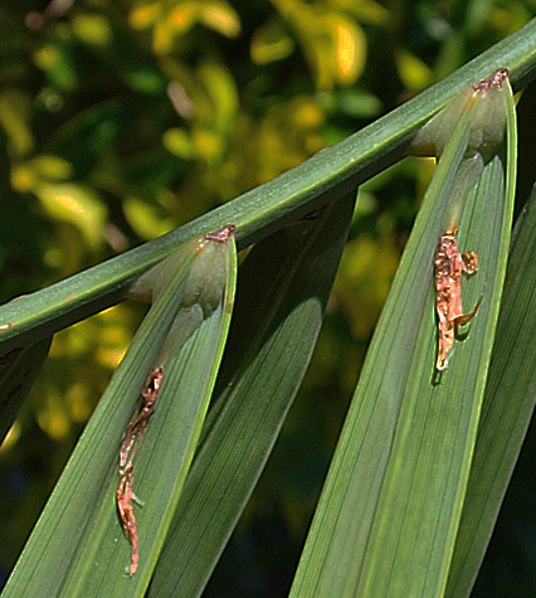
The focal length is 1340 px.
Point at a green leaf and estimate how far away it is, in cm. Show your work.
Position in the image: (415, 408)
Edge pixels: (362, 593), (510, 95)
Apparent size = √((510 − 362)² + (593 − 95)²) = 520 px
Physical size ≈ 7.9 cm
Depth = focal length × physical size ÷ apparent size = 1340 × 7.9 ÷ 520 = 20.4 cm
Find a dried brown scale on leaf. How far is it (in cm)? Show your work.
Position in the image: (128, 462)
Edge pixels: (128, 573), (154, 369)
Apparent size = √((154 − 128)² + (573 − 369)²) = 206 px
Physical size ≈ 3.2 cm
Depth = focal length × physical size ÷ apparent size = 1340 × 3.2 ÷ 206 = 20.8 cm
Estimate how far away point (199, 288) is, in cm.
21.2
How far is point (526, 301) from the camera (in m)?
0.239
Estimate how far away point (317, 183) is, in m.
0.214
